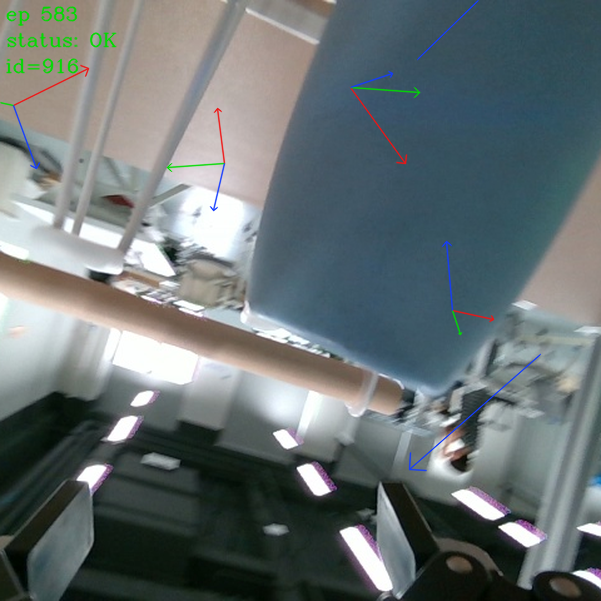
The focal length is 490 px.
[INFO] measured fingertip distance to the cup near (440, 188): 11 centimetres
